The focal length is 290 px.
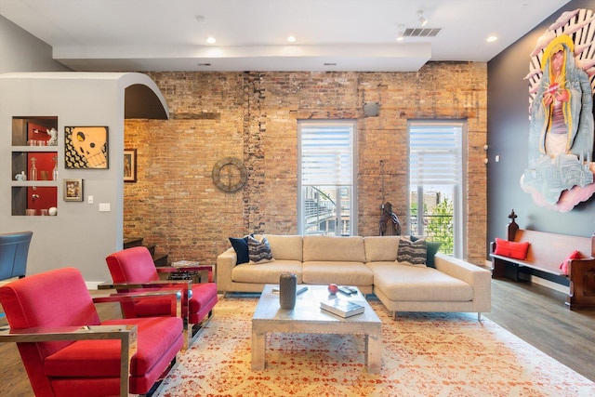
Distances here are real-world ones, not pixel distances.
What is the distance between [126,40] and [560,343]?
23.6ft

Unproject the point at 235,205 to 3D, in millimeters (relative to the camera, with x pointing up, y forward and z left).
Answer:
(-150, 5859, 1246)

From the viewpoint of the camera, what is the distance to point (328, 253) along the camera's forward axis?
4.32 m

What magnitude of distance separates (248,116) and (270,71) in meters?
1.01

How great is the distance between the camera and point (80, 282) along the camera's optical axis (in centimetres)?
202

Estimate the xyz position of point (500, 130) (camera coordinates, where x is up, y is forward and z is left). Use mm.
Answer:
(1276, 5465, -3819)

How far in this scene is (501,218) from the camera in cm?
546

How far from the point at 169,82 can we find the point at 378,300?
557 cm

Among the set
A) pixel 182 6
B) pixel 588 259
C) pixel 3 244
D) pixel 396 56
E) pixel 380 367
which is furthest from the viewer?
pixel 396 56

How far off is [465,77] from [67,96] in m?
6.97

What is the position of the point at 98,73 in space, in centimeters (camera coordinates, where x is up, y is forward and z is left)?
(185, 432, 296)

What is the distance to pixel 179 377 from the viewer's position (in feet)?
7.07

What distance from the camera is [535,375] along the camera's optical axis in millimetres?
2205

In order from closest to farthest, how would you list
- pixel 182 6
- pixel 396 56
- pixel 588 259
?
1. pixel 588 259
2. pixel 182 6
3. pixel 396 56

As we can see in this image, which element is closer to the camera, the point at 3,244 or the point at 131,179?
the point at 3,244

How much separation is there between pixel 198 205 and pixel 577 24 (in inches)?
260

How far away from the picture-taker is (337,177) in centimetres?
595

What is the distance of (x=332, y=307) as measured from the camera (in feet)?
7.91

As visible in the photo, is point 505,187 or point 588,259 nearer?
point 588,259

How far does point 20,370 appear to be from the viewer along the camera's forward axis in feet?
7.34

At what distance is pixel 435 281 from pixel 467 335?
57 cm

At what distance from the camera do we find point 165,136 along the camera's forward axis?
229 inches
